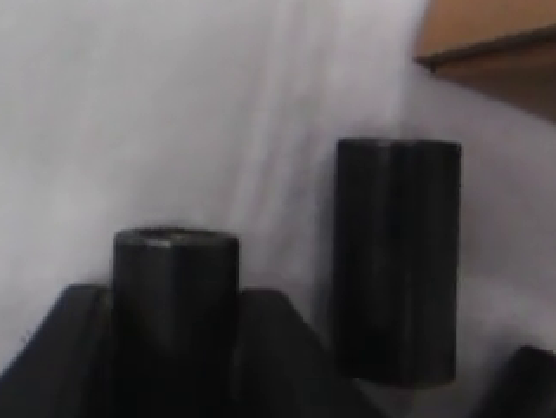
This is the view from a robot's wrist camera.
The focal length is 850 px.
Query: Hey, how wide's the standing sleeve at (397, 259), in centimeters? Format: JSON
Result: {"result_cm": 1.7}
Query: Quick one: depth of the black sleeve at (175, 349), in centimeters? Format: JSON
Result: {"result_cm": 10.9}
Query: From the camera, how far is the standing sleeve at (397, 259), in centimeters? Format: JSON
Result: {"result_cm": 11.8}
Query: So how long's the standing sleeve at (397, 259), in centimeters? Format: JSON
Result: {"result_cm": 3.3}
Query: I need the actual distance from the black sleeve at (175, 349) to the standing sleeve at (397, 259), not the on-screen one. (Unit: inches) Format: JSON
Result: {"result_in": 1.3}
